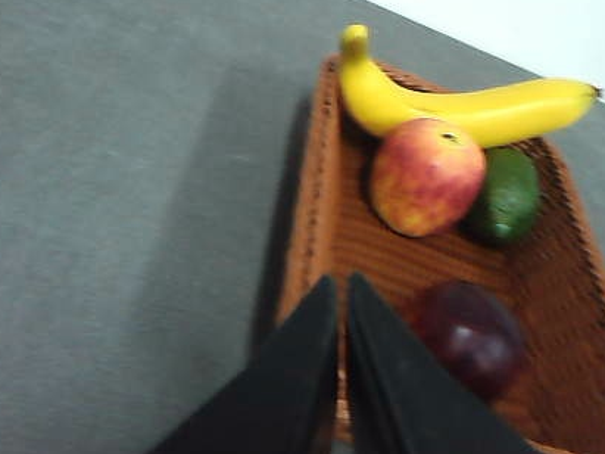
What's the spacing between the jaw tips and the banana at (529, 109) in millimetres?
about 371mm
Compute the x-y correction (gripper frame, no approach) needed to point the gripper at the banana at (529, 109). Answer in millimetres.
right: 130mm, down: 77mm
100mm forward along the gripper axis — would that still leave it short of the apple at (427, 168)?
yes
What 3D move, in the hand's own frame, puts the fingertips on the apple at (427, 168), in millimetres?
right: 50mm, down: 88mm, forward: 261mm
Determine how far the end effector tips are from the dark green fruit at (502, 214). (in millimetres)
about 326mm
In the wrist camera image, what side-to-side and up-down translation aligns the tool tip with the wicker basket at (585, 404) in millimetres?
right: 125mm, down: 182mm
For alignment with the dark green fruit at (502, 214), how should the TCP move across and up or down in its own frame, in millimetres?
right: 102mm, down: 129mm
